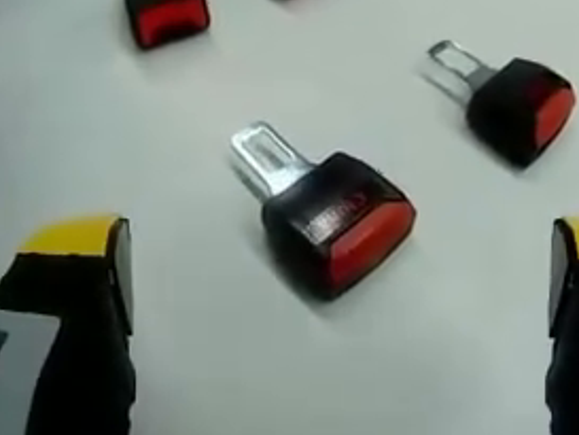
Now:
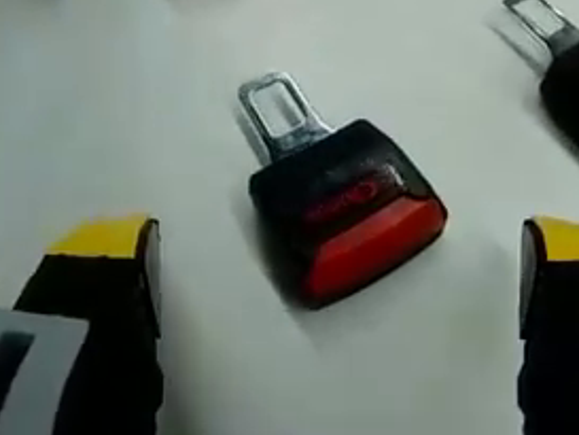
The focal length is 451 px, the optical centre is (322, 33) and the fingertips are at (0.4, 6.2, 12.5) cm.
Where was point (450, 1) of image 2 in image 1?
[383, 54]
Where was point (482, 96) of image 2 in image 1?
[421, 126]
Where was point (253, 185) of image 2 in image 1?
[265, 211]
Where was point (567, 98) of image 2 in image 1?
[488, 120]
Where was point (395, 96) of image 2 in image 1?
[354, 133]
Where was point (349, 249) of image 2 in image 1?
[353, 246]
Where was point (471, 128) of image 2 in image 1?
[417, 151]
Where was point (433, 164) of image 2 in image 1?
[394, 181]
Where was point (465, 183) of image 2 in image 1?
[421, 192]
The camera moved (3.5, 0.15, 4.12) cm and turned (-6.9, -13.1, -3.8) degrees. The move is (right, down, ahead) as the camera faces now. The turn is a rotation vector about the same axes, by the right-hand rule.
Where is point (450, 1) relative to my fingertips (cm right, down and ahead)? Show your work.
In image 1: (383, 54)
Lens distortion: too large to triangulate
Depth ≈ 21.7 cm
Right of the camera ≈ 6.4 cm
Down from the camera ≈ -1.6 cm
From the fingertips = (right, down, depth) - fingertips = (6.4, -1.6, 21.7) - (0.4, 6.2, 12.5) = (6.0, -7.8, 9.2) cm
Between the fingers? no
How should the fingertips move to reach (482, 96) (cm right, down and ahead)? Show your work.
In image 1: (421, 126)
Lens distortion: too large to triangulate
Depth ≈ 17.5 cm
Right of the camera ≈ 6.5 cm
Down from the camera ≈ 2.6 cm
From the fingertips = (right, down, depth) - fingertips = (6.5, 2.6, 17.5) - (0.4, 6.2, 12.5) = (6.1, -3.6, 5.0) cm
Between the fingers? no
